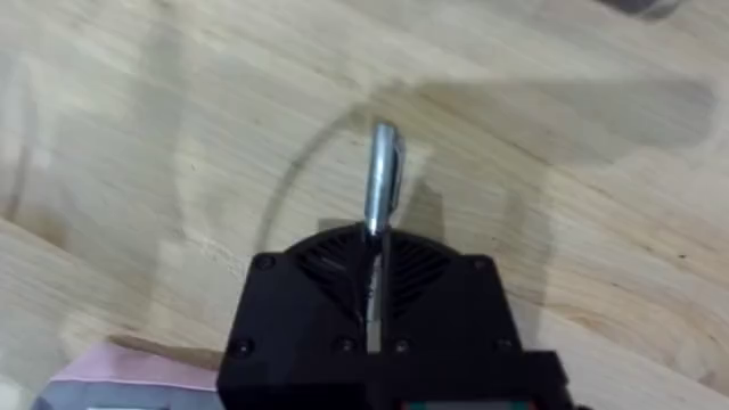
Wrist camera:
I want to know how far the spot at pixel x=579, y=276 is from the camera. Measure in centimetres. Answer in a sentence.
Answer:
Looking through the camera, the spot at pixel x=579, y=276 is about 20.1 cm away.
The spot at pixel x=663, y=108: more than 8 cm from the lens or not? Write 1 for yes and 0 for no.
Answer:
1
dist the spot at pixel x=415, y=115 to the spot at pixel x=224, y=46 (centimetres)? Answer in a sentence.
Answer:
From the spot at pixel x=415, y=115 to the spot at pixel x=224, y=46 it is 10.2 cm.
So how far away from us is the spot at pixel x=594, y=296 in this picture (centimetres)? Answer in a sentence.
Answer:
Seen from the camera, the spot at pixel x=594, y=296 lies at a depth of 20.1 cm.
